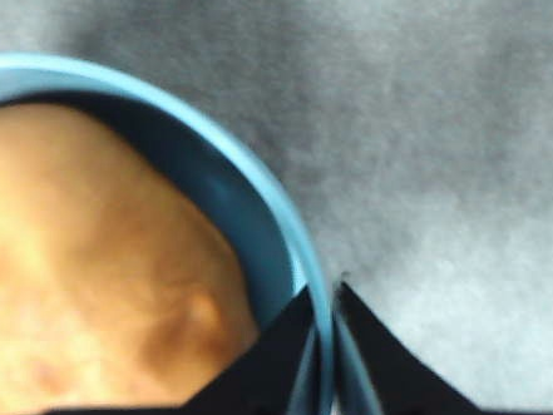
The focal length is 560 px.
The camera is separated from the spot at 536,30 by 127 mm.
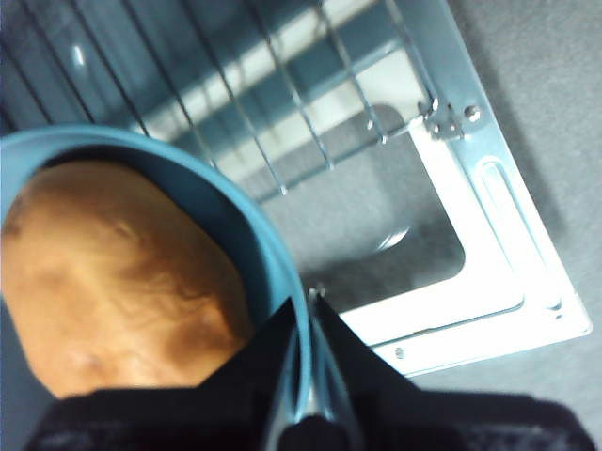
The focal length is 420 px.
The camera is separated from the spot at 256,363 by 88 mm.
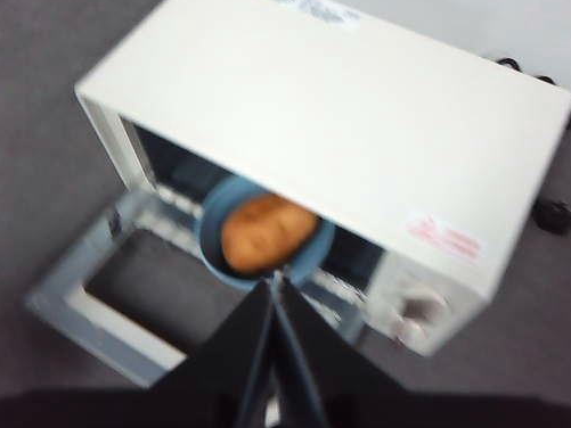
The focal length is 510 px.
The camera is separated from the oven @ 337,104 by 410 mm.
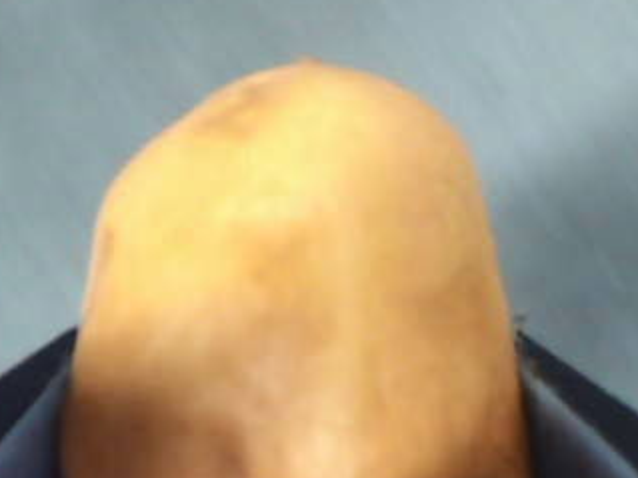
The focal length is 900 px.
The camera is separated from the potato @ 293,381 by 91 mm.
